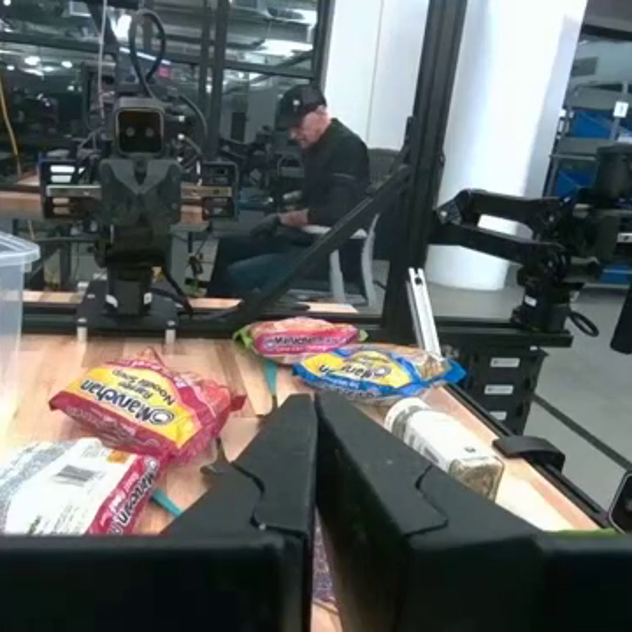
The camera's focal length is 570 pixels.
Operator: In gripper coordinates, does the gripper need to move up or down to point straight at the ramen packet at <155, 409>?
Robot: Down.
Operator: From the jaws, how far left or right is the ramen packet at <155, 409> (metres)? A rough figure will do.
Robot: Left by 0.10 metres.
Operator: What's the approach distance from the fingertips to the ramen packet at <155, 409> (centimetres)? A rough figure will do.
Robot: About 31 centimetres.
